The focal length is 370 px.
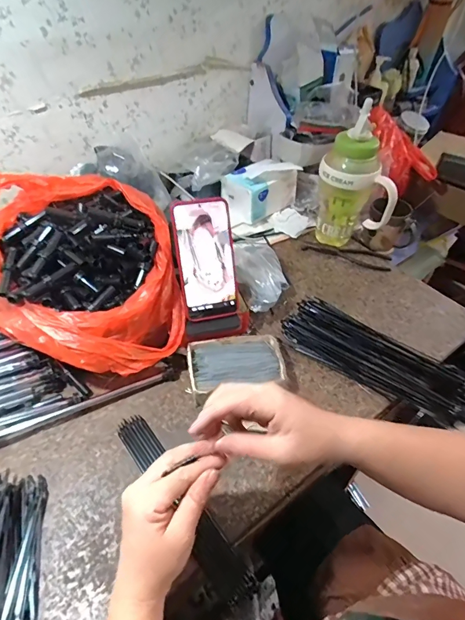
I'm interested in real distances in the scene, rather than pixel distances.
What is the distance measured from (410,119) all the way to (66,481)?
1.166 m

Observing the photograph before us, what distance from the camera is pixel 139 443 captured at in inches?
18.40

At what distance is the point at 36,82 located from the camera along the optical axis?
0.606 meters

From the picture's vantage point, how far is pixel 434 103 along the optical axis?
45.55 inches

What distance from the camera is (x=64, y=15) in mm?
572

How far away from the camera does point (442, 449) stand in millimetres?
334

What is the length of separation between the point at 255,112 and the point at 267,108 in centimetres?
4.1

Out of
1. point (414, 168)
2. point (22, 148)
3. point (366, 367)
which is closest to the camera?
point (366, 367)

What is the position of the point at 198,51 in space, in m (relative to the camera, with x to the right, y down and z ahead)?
(-0.068, -0.512, 0.736)

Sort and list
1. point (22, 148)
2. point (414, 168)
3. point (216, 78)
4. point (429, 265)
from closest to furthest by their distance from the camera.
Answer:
point (22, 148) < point (216, 78) < point (414, 168) < point (429, 265)

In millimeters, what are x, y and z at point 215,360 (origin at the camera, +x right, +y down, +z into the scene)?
(-23, 71, 527)

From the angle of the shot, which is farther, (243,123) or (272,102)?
(243,123)

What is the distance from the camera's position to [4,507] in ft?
1.298

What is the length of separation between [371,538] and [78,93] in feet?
2.783

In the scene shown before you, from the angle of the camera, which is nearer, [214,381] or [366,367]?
[214,381]

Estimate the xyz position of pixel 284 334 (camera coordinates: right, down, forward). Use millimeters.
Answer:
(84, 39, 595)

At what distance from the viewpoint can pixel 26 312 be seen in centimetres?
46.2

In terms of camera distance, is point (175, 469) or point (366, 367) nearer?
point (175, 469)

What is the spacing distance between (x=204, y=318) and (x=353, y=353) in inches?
9.09

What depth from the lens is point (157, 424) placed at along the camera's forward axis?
48.5 cm

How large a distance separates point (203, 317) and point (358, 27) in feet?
2.949

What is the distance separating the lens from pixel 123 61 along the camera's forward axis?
2.186ft

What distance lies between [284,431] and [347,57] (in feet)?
3.015
